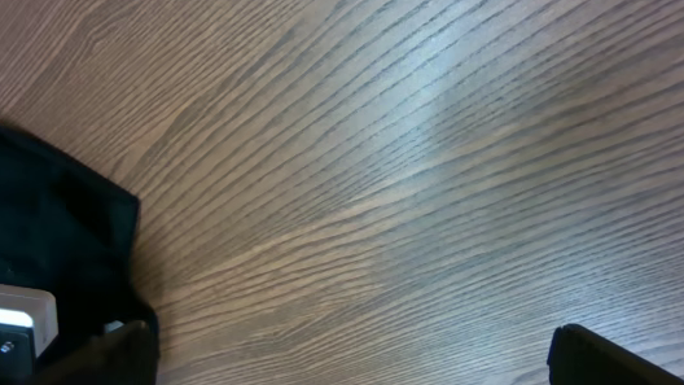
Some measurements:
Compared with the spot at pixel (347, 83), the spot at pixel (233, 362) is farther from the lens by 11.1 cm.
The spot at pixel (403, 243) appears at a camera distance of 29.4 cm.
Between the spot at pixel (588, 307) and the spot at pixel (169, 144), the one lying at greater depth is the spot at pixel (169, 144).
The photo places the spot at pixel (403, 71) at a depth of 26.1 cm.
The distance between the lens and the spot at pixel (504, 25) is 23.4 cm.
